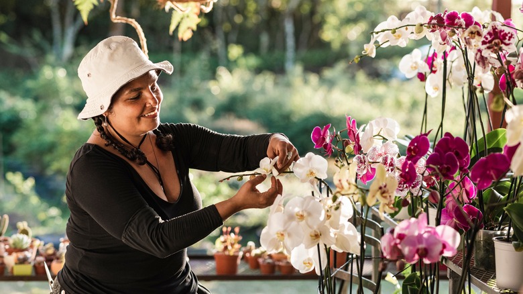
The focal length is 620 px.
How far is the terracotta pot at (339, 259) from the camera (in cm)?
311.0
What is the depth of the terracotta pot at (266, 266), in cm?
315.2
